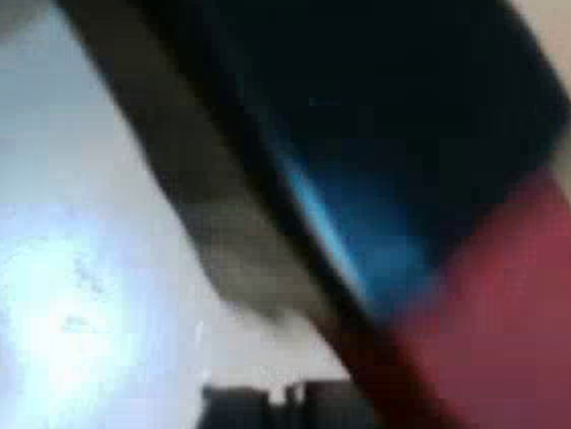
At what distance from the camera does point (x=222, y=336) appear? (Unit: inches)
Its depth is about 11.7 in.
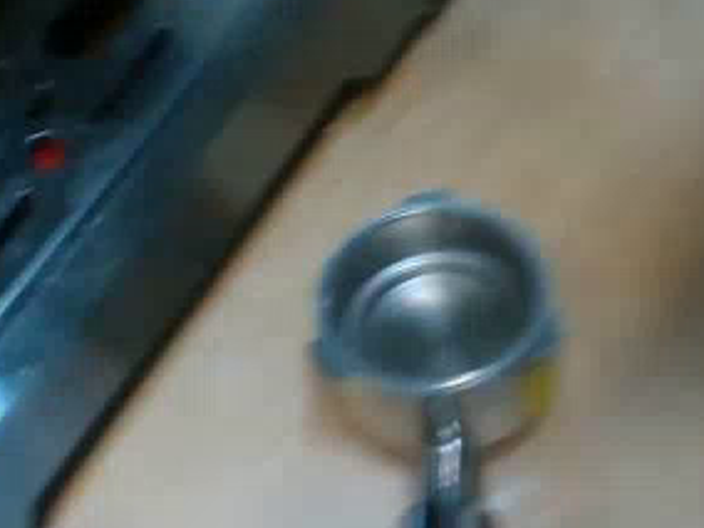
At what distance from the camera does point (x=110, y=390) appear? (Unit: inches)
Its depth is about 14.8 in.
